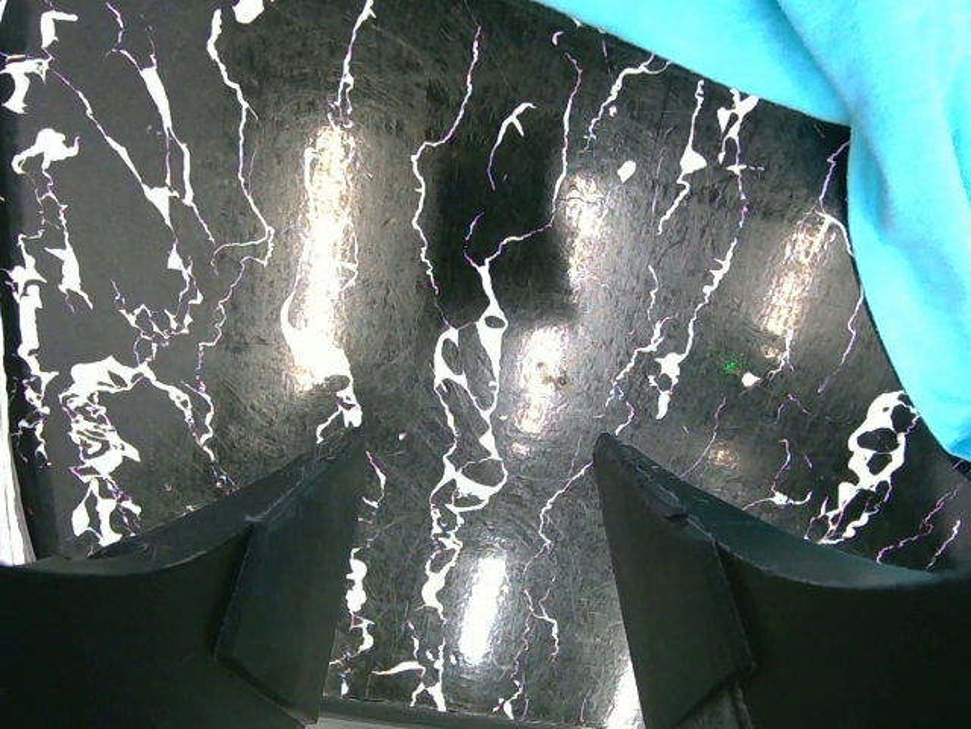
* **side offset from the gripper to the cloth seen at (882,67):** right: 10.4 centimetres
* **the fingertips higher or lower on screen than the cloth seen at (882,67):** lower
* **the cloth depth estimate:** 15.3 centimetres
